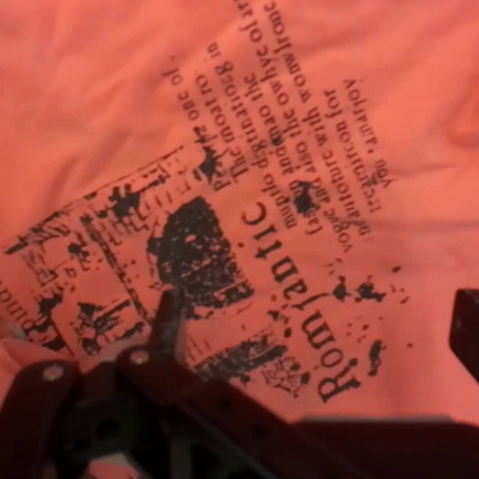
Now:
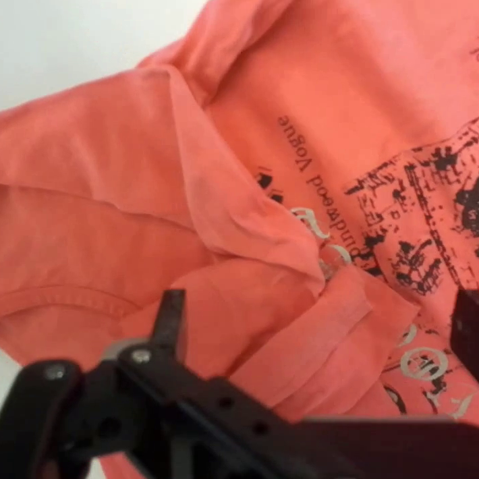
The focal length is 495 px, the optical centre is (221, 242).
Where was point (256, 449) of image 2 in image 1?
on the gripper
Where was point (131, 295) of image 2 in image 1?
out of view
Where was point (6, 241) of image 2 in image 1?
out of view
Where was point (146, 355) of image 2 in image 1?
on the gripper
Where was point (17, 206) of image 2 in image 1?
out of view
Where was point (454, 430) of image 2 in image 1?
on the gripper
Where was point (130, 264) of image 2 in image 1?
out of view
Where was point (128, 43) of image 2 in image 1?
out of view
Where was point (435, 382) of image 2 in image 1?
out of view
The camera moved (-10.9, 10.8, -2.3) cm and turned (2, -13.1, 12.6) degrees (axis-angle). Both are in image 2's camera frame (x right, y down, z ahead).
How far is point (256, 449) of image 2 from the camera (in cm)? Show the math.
In image 1: it moves with the camera, so can't triangulate
Estimated depth ≈ 8.0 cm
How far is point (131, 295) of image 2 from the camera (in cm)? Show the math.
In image 1: out of view, so can't triangulate
Estimated depth ≈ 29.9 cm
